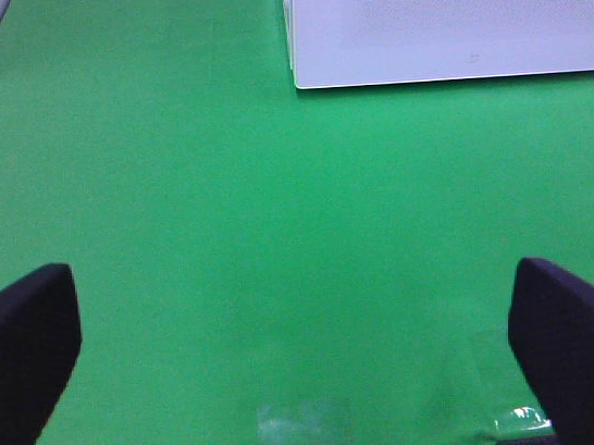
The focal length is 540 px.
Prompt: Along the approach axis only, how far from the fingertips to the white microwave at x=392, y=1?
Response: 0.375 metres

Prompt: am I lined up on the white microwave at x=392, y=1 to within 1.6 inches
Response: No

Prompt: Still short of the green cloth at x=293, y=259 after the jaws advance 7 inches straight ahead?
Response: Yes

